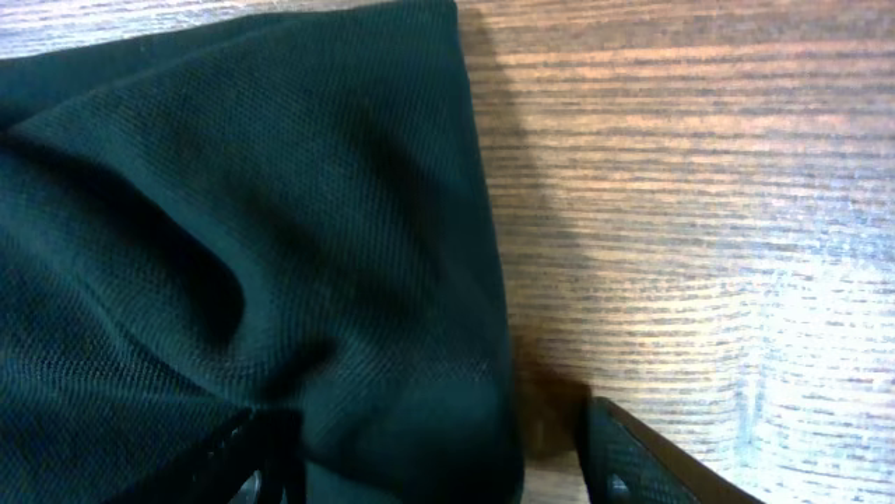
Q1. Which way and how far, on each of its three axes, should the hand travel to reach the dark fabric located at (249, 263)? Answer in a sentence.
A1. Relative to the jaws and in their own frame, the dark fabric located at (249, 263) is 3.9 cm to the left, 3.1 cm up and 0.9 cm forward.

